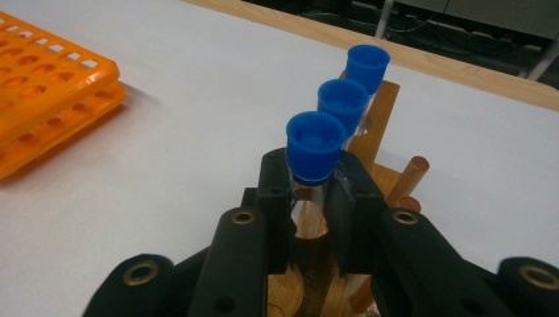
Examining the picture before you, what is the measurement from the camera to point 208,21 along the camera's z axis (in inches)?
15.80

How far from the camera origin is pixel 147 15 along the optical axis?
16.10 inches

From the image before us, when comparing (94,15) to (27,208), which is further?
(94,15)

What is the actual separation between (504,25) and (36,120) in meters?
1.75

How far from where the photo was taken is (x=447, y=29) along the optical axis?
177.3cm

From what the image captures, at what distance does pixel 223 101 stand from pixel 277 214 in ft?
0.75

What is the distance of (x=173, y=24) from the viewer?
0.39 metres

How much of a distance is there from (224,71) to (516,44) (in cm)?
201.1

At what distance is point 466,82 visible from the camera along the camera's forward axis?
359 millimetres

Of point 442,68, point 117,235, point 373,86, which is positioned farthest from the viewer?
point 442,68

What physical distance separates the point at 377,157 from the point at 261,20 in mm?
324

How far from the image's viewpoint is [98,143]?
9.59 inches

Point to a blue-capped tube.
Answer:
(315, 149)

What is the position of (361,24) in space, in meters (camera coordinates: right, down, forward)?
(0.529, -0.852, 1.821)

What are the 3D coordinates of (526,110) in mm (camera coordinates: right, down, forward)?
(255, -49, 293)

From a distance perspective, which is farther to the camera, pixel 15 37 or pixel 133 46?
pixel 133 46

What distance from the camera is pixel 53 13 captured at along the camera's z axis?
1.314ft

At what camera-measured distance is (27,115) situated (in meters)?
0.20
